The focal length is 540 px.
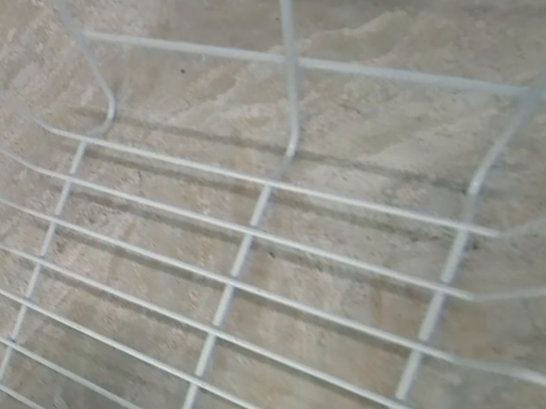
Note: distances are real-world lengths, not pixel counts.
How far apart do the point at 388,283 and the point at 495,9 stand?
0.130 m

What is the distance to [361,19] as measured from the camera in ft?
1.123

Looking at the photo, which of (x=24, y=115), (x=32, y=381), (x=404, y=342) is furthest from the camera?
(x=24, y=115)

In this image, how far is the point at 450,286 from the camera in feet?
0.999

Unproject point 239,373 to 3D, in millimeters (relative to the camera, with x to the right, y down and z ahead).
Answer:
(-16, 84, 301)

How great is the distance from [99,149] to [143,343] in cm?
11.9

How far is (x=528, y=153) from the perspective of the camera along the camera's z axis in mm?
316

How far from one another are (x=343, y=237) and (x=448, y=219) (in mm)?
47

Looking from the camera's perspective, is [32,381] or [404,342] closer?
[404,342]

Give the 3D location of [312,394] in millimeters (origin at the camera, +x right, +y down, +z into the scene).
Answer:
(18, 89, 296)

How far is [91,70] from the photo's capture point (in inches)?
14.07

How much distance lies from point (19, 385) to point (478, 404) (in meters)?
0.236

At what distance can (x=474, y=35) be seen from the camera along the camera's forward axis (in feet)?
1.091

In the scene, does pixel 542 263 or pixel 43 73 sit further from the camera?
pixel 43 73

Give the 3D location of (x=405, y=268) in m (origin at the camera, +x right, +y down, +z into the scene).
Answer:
(0.057, 0.030, 0.308)

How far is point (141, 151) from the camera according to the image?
336 mm

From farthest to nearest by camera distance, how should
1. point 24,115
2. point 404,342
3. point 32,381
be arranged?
point 24,115 → point 32,381 → point 404,342

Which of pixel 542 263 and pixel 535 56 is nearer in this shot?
pixel 542 263

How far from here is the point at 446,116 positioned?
32.5 cm

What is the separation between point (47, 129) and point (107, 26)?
0.074m

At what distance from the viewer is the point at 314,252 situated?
0.305 meters

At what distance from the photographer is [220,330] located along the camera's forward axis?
306 mm

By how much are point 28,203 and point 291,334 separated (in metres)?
0.180
